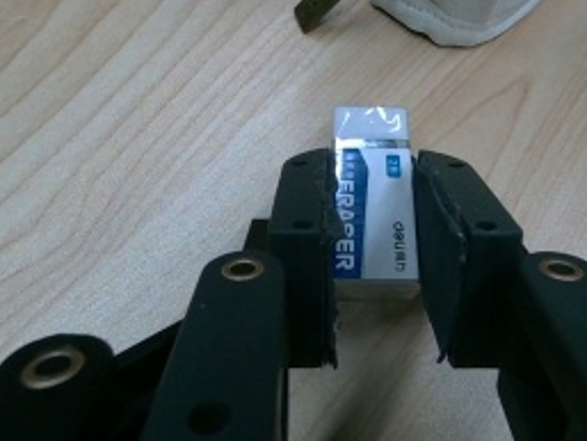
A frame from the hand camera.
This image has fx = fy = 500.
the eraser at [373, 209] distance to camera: 91 millimeters
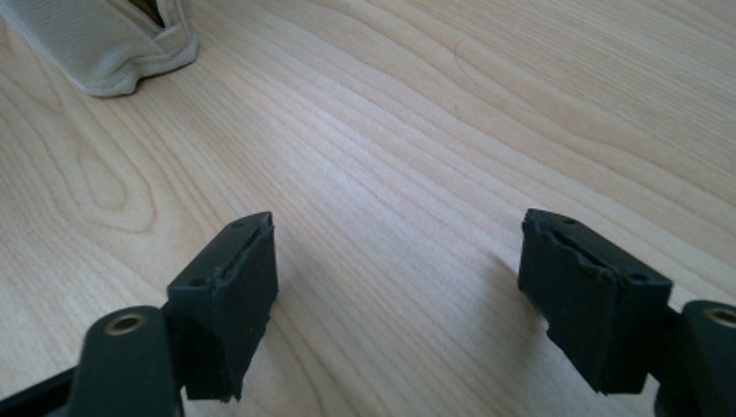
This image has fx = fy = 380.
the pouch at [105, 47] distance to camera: 126 millimeters
